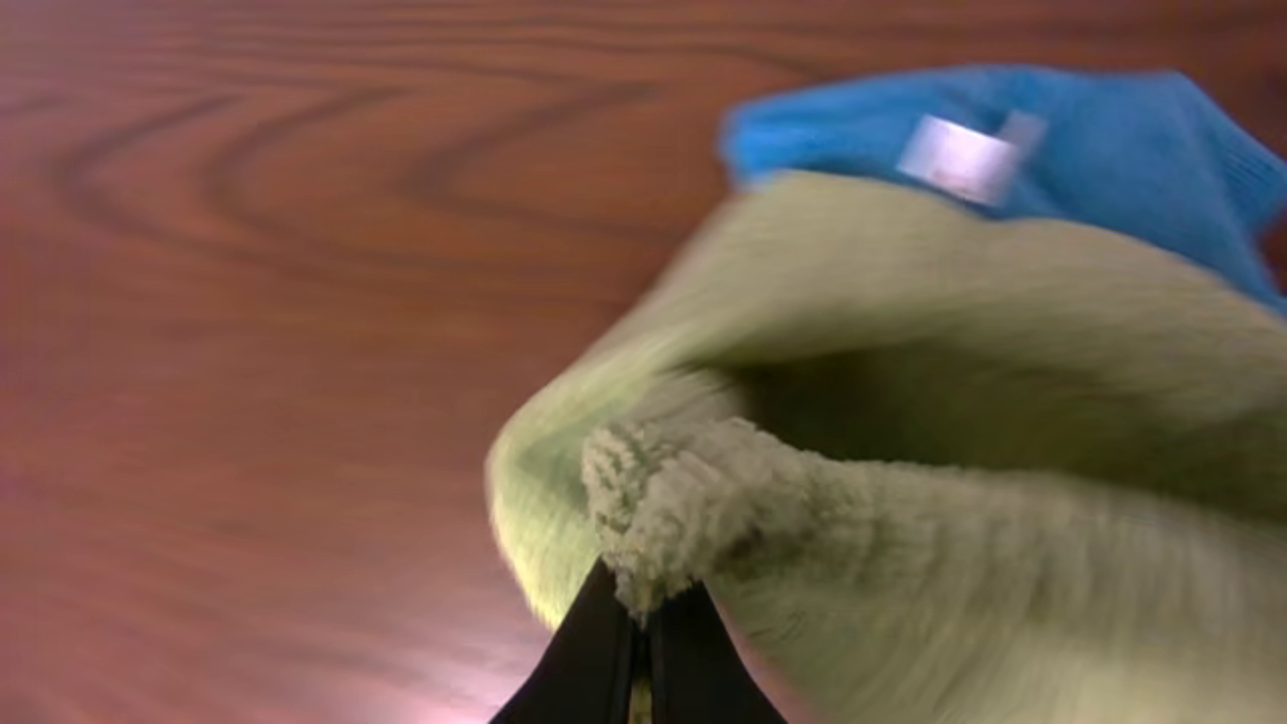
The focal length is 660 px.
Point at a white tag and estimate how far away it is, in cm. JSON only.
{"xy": [962, 159], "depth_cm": 18.1}
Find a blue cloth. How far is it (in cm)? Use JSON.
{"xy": [1147, 167], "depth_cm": 17.7}
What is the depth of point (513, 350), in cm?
24.9
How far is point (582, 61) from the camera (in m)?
0.262
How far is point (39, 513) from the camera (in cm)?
28.8
